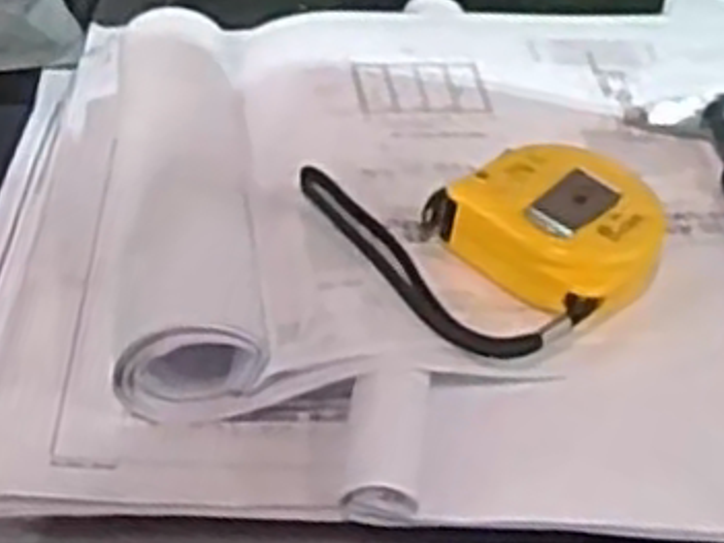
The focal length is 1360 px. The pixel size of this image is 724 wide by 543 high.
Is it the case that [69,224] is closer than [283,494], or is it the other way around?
[283,494]

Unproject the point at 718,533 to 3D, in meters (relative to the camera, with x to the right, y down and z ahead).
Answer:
(0.110, 0.081, 0.416)

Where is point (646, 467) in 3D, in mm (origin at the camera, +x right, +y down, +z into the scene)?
(92, 63, 436)

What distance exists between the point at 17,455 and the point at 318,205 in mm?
141

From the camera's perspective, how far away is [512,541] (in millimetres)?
417

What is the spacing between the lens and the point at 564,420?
44.9cm

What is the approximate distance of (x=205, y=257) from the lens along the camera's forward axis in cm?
48.2

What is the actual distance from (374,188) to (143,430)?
0.428 feet

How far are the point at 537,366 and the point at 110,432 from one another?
0.146m

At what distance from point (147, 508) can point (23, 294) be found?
0.377 feet

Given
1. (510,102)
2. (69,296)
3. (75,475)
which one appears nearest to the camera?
(75,475)

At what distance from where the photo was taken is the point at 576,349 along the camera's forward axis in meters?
0.468

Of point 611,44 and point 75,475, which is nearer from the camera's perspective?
point 75,475

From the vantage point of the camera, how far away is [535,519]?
0.423 m

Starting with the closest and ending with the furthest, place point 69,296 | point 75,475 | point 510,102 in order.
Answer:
point 75,475 < point 69,296 < point 510,102

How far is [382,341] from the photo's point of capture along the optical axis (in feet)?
1.522

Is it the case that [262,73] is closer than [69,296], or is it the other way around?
[69,296]

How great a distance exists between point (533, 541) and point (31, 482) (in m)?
0.161

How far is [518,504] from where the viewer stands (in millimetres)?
427

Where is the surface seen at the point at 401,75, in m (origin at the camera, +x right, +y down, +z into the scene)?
(0.017, -0.083, 0.578)

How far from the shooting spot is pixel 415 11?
62.3cm

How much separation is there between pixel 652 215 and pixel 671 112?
119mm

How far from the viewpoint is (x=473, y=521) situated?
422mm
